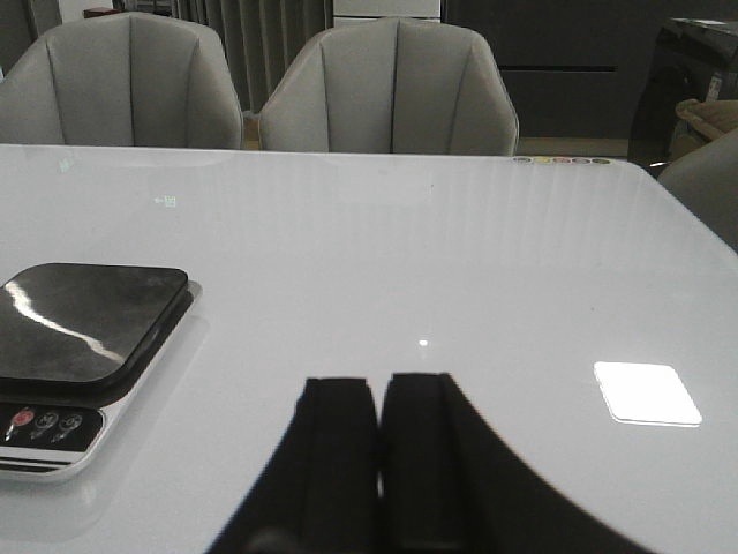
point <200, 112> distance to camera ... 109.5 cm
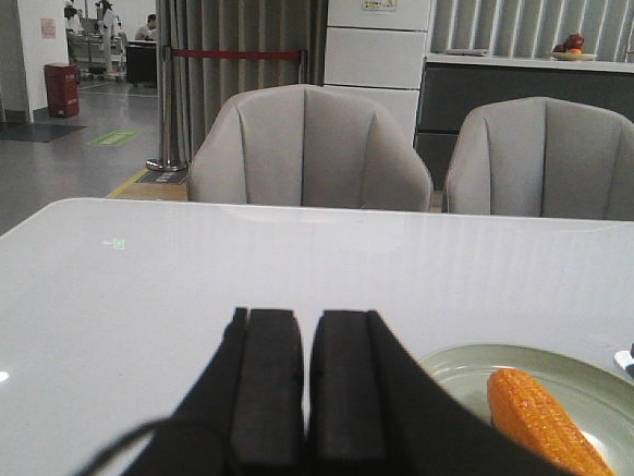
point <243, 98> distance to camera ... 112.6 cm
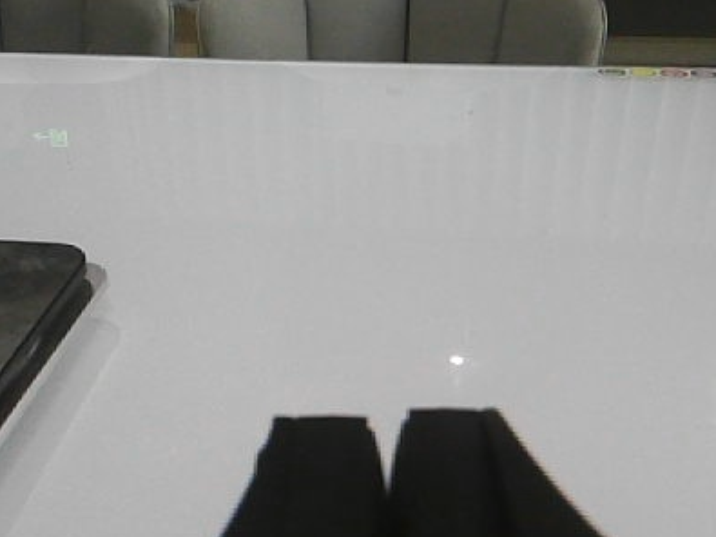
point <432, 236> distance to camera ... 54.9 cm
